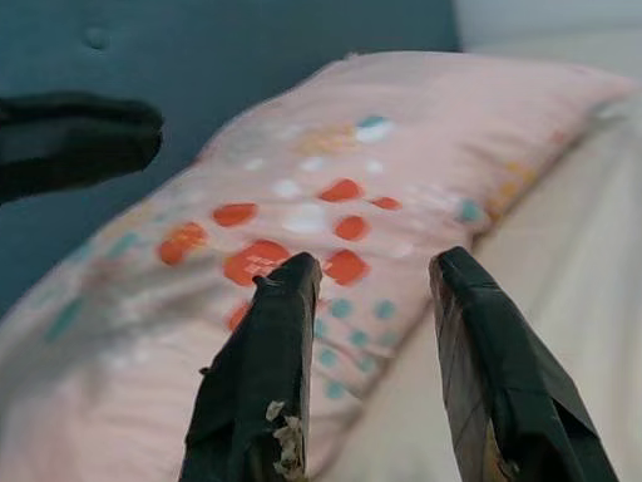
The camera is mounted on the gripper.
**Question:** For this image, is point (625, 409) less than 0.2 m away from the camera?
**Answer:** no

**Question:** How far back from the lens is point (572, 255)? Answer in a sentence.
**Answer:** I'd say 0.414 m.

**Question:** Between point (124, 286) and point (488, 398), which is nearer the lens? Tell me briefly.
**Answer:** Point (488, 398), it seems.

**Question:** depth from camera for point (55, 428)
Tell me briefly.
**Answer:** Estimated at 0.288 m.

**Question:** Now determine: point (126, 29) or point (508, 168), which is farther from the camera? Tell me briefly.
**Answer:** Farther: point (126, 29)

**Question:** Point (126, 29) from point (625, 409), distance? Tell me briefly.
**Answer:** Looks like 0.553 m.

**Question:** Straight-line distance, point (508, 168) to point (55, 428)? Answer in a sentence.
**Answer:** It's about 0.382 m.

